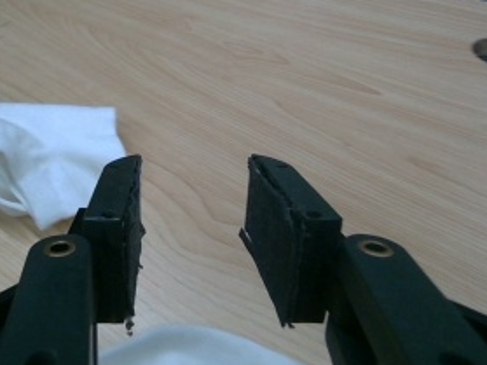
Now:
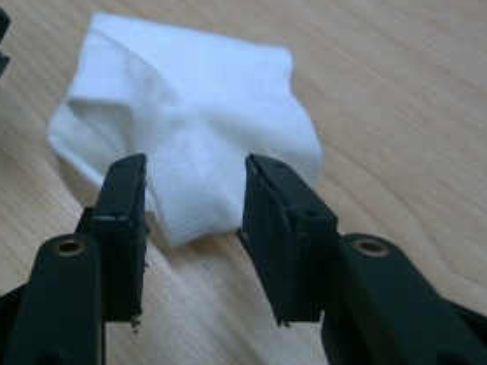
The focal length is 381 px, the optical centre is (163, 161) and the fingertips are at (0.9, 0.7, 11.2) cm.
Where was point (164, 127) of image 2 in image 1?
[30, 162]
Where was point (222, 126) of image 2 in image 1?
[72, 158]
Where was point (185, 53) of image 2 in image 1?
[48, 119]
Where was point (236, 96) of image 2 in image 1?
[80, 140]
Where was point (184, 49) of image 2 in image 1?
[47, 117]
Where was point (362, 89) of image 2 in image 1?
[174, 125]
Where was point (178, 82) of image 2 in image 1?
[43, 136]
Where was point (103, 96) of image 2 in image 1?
out of view
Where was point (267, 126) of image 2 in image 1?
[99, 154]
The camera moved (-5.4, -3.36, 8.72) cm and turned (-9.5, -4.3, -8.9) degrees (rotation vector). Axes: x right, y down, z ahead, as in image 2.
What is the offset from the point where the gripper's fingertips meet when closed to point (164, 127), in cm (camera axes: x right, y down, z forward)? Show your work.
In image 1: (30, 162)
Lens distortion: small
Corrected for the turn = (30, 162) rotated by (9.5, 4.3, 8.9) degrees = (66, 81)
Shift in x = 66 - 164 = -98 px
Pixels from centre = 66 - 163 = -97 px
Depth = (focal length · move right - pixels from centre · move ahead) / shift = (381 · (-5.4) - (-97) · 8.72) / (-98) = (-2057.4 - (-845.84)) / (-98) = -1211.56 / (-98) = 12.4 cm
Right of the camera = (x - centre x) · depth / focal length = (164 - 163) · 12.4 / 381 = 0.0 cm
Down from the camera = (y - centre y) · depth / focal length = (127 - 161) · 12.4 / 381 = -1.1 cm
From the fingertips = (right, down, depth) - fingertips = (0.0, -1.1, 12.4) - (0.9, 0.7, 11.2) = (-0.9, -1.8, 1.2) cm
Would closing now pinch that exact spot? no
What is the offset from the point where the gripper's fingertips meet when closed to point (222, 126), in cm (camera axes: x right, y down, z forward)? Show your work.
In image 1: (72, 158)
Lens distortion: small
Corrected for the turn = (72, 158) rotated by (9.5, 4.3, 8.9) degrees = (107, 83)
Shift in x = 107 - 222 = -115 px
Pixels from centre = 107 - 163 = -56 px
Depth = (focal length · move right - pixels from centre · move ahead) / shift = (381 · (-5.4) - (-56) · 8.72) / (-115) = (-2057.4 - (-488.32)) / (-115) = -1569.08 / (-115) = 13.6 cm
Right of the camera = (x - centre x) · depth / focal length = (222 - 163) · 13.6 / 381 = 2.1 cm
Down from the camera = (y - centre y) · depth / focal length = (126 - 161) · 13.6 / 381 = -1.2 cm
From the fingertips = (right, down, depth) - fingertips = (2.1, -1.2, 13.6) - (0.9, 0.7, 11.2) = (1.2, -1.9, 2.4) cm
Would closing now pinch that exact spot? no
